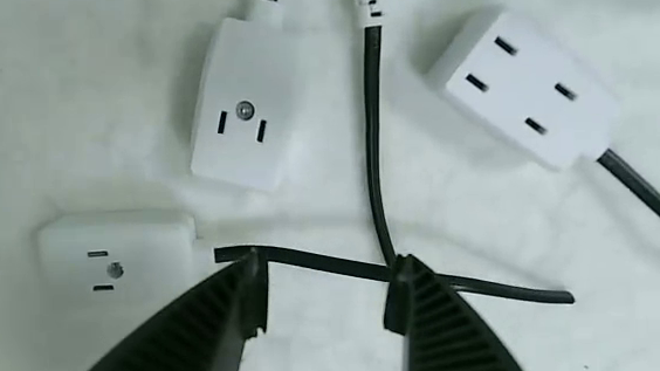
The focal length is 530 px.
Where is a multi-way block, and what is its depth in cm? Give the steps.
Location: (521, 83)
Edges: (458, 35), (605, 150)
Span in the image = √((605 − 458)² + (150 − 35)²) = 187 px
Physical span ≈ 5.7 cm
Depth = focal length × physical span / span in the image = 530 × 5.7 / 187 = 16.2 cm
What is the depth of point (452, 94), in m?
0.15
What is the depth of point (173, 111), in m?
0.18
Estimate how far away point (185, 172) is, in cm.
18.5
